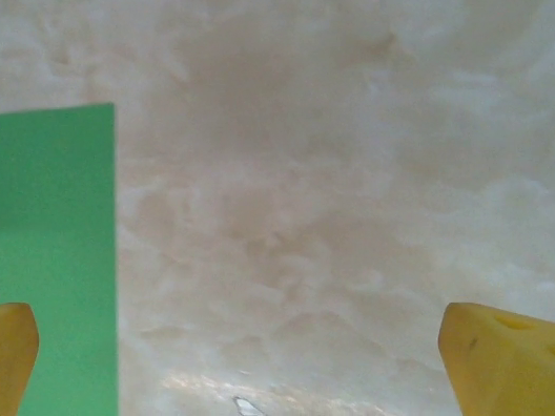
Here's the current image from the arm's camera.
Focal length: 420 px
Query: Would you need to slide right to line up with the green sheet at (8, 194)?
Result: no
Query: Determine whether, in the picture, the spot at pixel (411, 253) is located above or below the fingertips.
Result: above
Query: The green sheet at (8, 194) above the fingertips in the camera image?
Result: yes
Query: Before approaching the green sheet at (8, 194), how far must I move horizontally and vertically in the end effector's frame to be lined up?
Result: 12.4 cm left, then 3.7 cm down
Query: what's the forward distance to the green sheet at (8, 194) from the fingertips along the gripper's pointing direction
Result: 12.6 cm
